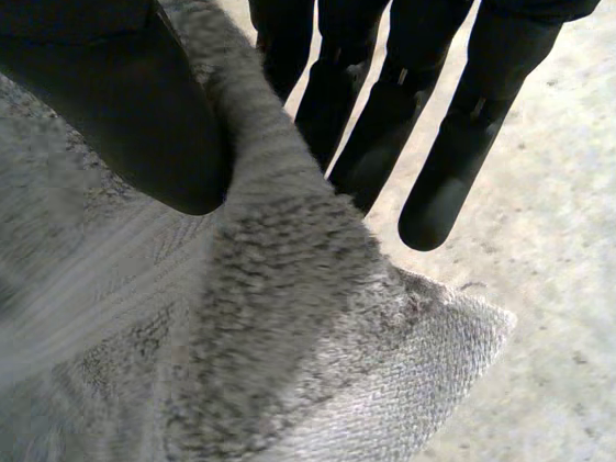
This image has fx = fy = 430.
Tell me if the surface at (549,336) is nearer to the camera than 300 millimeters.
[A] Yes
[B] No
B
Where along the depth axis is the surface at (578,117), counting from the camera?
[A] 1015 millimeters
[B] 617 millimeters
B
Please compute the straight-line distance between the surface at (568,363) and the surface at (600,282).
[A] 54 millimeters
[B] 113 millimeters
B
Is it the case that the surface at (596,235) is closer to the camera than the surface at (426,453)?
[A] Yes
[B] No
B
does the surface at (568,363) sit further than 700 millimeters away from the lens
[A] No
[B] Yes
A
